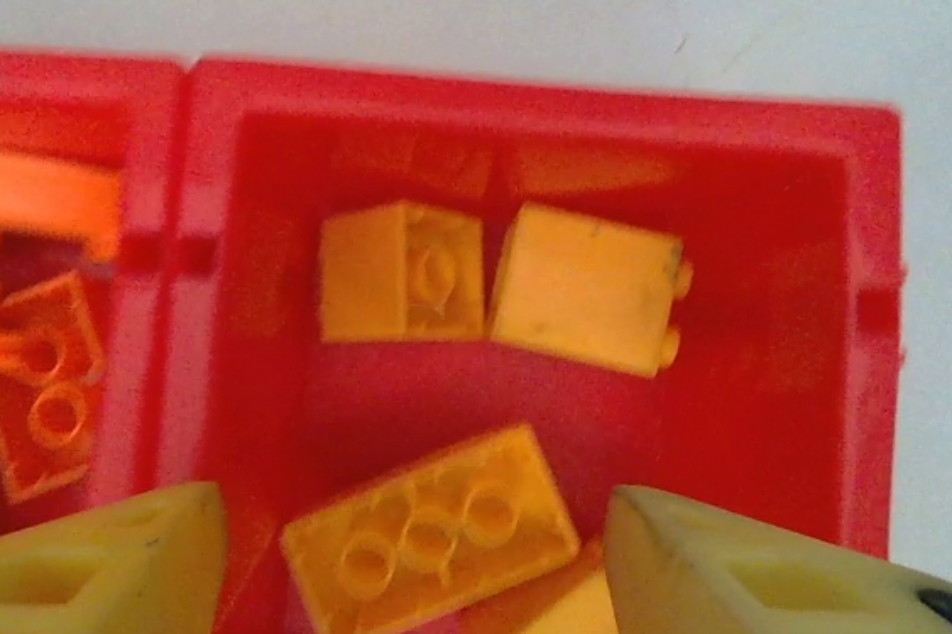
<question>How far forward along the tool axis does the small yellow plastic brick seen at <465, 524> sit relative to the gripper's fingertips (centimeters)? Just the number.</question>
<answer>4.4</answer>
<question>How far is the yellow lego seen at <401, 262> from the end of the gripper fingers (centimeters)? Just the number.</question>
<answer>7.2</answer>
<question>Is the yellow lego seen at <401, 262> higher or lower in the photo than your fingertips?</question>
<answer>higher</answer>
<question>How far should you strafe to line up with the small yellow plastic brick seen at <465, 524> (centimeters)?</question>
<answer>right 1.2</answer>
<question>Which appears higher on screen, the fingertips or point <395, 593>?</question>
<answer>the fingertips</answer>
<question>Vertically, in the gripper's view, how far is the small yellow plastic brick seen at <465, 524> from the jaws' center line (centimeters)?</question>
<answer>down 4.9</answer>
